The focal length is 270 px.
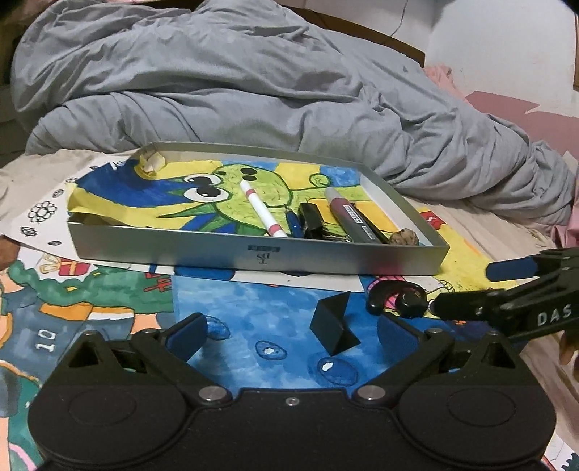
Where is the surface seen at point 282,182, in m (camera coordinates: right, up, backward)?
(-0.016, 0.095, -0.374)

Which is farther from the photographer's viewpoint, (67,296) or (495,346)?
(67,296)

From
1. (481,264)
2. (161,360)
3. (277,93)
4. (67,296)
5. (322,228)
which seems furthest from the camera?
(277,93)

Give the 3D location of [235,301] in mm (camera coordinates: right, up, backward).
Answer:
(-40, -36, -184)

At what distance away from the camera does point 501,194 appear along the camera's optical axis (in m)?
0.47

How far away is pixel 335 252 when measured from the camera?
210 mm

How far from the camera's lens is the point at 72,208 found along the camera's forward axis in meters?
0.15

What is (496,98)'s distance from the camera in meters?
0.75

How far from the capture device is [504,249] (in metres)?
0.35

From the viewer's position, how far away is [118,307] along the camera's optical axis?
155mm

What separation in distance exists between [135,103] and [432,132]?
54.2 cm

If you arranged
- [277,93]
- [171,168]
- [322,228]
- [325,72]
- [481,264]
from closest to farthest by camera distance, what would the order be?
[322,228], [481,264], [171,168], [277,93], [325,72]

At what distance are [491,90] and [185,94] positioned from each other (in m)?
1.17

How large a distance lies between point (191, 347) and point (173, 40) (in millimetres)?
520

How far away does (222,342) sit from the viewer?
15.4 cm

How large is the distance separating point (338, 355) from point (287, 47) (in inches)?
20.73

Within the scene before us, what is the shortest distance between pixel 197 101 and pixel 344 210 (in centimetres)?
30.5

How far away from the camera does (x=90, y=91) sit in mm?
353

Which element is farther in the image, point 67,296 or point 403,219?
point 403,219

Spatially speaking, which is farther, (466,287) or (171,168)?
(171,168)

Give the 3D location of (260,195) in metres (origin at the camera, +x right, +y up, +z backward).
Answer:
(-0.041, 0.066, -0.327)

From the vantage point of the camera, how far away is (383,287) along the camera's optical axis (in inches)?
8.49

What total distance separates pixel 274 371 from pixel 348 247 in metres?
0.11
